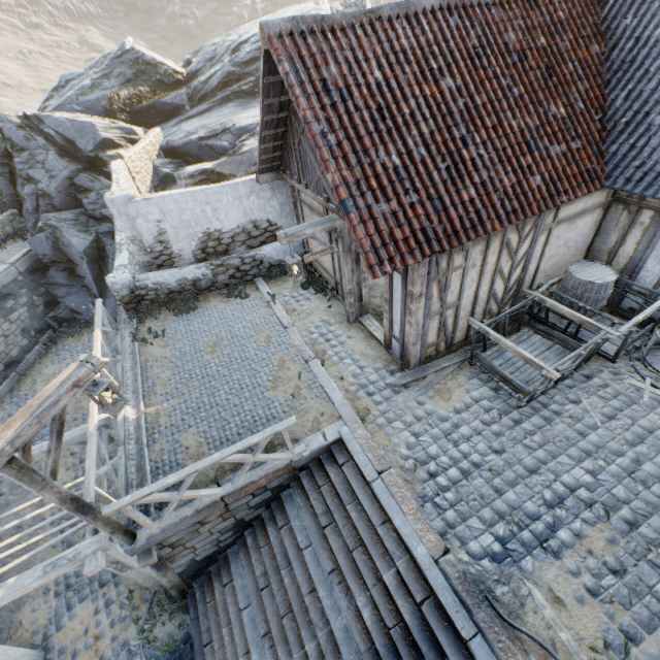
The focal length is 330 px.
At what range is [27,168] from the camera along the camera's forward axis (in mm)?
14617

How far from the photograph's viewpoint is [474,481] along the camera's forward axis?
18.2 feet

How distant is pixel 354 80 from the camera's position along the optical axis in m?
5.46

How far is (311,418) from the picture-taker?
682cm

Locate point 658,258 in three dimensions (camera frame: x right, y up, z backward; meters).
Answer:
(6.90, 1.51, -6.93)

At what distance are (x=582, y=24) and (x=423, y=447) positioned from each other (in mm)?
9357

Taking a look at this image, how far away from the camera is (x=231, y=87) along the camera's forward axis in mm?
19031

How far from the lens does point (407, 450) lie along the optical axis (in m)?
6.08

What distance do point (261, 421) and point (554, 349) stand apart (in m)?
6.56

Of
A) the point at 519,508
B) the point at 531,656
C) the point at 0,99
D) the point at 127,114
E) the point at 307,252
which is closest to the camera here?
the point at 531,656

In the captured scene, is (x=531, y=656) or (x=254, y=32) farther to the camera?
(x=254, y=32)

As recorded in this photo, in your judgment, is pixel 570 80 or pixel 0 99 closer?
pixel 570 80

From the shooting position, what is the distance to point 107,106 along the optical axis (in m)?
18.3

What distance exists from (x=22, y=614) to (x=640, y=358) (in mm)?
14929

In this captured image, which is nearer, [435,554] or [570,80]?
[435,554]

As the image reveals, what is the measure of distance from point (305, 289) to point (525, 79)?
22.7 feet

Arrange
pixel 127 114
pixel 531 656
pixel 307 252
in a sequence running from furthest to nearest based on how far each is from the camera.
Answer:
pixel 127 114
pixel 307 252
pixel 531 656

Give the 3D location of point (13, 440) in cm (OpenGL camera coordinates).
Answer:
(-347, -122, -363)

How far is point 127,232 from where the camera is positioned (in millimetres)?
9367

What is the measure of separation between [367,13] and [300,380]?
695 centimetres

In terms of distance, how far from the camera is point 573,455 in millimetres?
5672

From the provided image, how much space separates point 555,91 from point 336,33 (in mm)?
4490

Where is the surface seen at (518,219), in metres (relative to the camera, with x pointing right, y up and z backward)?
(3.34, 1.97, -5.86)
